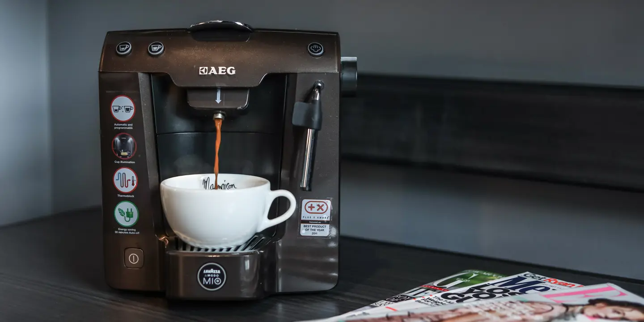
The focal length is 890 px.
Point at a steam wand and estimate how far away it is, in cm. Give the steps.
Position in the image: (312, 127)
Endpoints: (304, 190), (316, 82)
Apparent span = sqrt((316 - 304)^2 + (190 - 82)^2) = 109 px
Real span: about 10.3 cm
Depth = focal length * real span / apparent span = 890 * 10.3 / 109 = 84.1 cm
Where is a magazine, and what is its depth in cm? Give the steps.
Position in the image: (482, 291)
Endpoints: (362, 312), (582, 285)
Apparent span = sqrt((582 - 362)^2 + (312 - 285)^2) = 222 px
Real span: about 21.5 cm
Depth = focal length * real span / apparent span = 890 * 21.5 / 222 = 86.2 cm
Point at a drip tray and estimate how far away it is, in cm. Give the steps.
Position in the image: (225, 263)
Endpoints: (165, 273), (274, 267)
Apparent span = sqrt((274 - 165)^2 + (273 - 267)^2) = 109 px
Real span: about 10.1 cm
Depth = focal length * real span / apparent span = 890 * 10.1 / 109 = 82.5 cm
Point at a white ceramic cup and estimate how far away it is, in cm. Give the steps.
Position in the image: (219, 208)
Endpoints: (163, 208), (294, 208)
Apparent span = 294 - 163 = 131 px
Real span: about 12.0 cm
Depth = focal length * real span / apparent span = 890 * 12.0 / 131 = 81.5 cm
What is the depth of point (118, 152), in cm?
87.4
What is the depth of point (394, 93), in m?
1.074
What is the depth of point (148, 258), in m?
0.870
